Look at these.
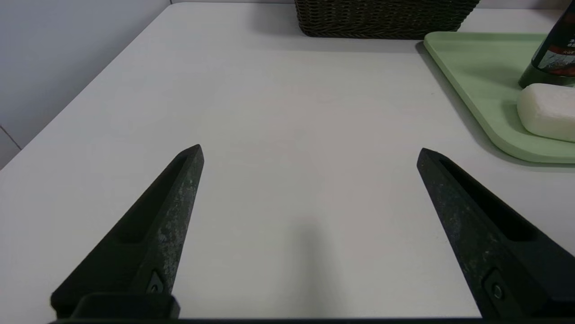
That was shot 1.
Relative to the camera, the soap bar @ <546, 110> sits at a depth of 10.1 in.
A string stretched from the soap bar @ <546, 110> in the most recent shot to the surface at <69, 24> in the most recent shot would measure 20.2 in.
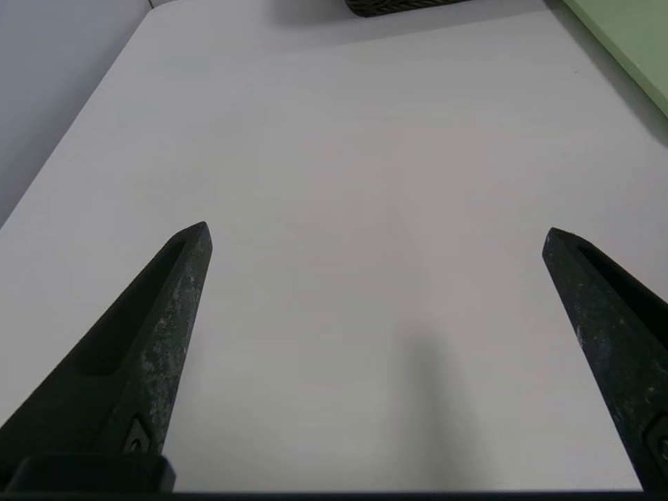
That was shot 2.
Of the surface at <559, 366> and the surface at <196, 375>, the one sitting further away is the surface at <196, 375>.
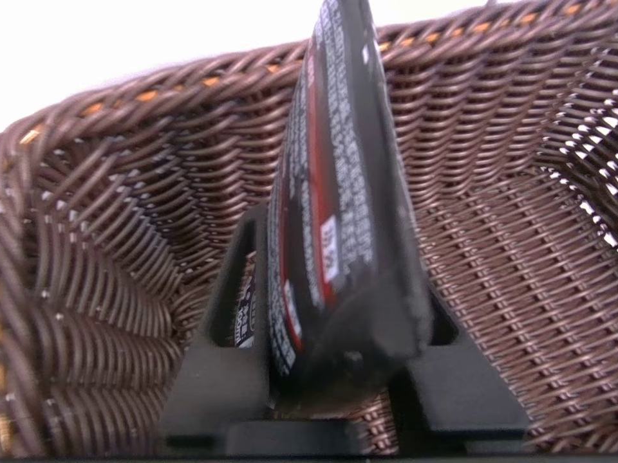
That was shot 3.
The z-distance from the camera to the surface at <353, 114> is 2.5 in.
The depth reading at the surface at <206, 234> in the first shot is 7.7 in.
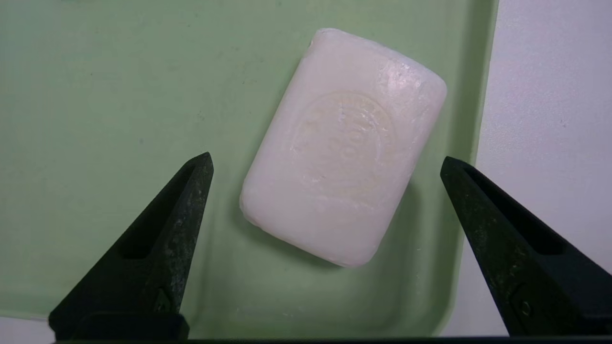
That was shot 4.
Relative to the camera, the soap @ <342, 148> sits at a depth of 4.6 in.
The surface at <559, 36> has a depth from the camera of 5.8 in.
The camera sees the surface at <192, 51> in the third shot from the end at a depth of 17.6 in.
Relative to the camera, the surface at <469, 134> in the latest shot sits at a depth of 5.6 in.
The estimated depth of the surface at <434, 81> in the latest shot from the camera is 4.7 in.
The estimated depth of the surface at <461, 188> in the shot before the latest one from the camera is 9.3 in.
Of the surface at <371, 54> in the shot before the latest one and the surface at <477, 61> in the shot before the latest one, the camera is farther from the surface at <477, 61> in the shot before the latest one.
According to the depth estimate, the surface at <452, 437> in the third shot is 2.6 in from the camera.
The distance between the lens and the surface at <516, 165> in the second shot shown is 9.9 in.
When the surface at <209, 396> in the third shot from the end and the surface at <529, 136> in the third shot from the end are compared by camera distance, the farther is the surface at <529, 136> in the third shot from the end.
